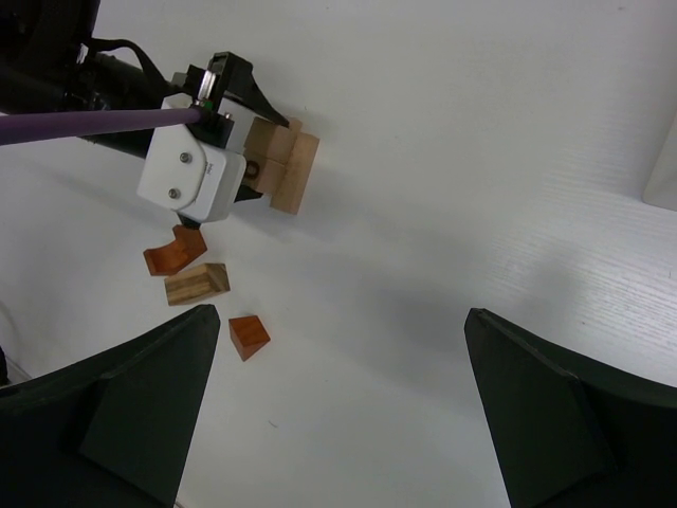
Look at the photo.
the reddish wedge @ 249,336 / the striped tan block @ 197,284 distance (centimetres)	7.8
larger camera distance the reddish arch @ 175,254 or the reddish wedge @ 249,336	reddish arch
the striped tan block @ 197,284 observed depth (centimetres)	40.9
